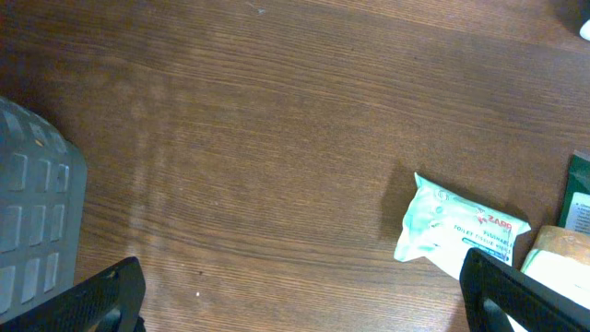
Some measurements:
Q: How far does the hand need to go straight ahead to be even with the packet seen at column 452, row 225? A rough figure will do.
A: around 14 centimetres
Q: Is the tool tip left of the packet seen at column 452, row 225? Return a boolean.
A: true
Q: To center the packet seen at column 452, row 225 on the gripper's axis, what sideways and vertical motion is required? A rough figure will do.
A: right: 14 centimetres, down: 9 centimetres
